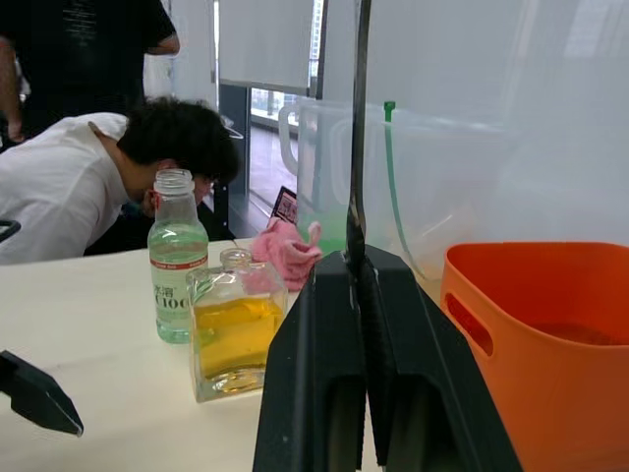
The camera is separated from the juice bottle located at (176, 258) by 42 centimetres.
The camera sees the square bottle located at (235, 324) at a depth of 37 centimetres.
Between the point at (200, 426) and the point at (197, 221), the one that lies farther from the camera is the point at (197, 221).
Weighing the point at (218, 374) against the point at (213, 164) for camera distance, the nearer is the point at (218, 374).
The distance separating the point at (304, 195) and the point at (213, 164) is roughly 25 centimetres.
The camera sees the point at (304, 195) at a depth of 71 centimetres.
